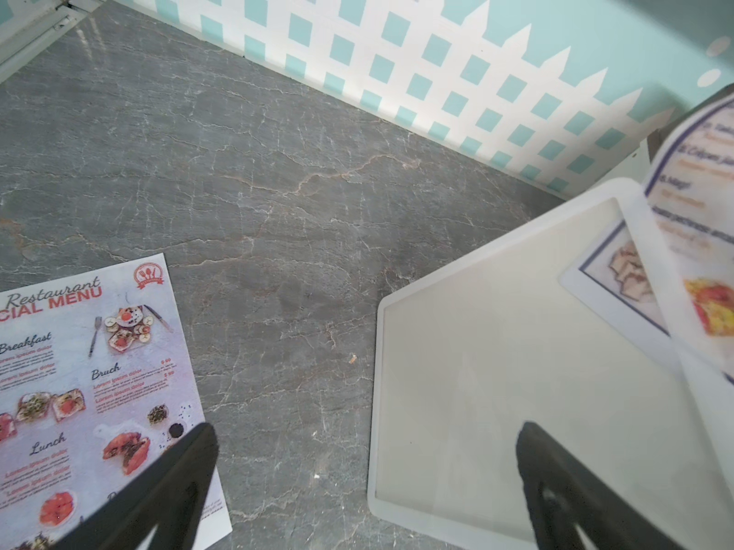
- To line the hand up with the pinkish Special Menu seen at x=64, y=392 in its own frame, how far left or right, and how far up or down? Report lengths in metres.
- Left by 0.208 metres and down by 0.081 metres
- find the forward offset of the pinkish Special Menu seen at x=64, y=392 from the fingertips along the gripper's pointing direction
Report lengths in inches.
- 3.6 inches
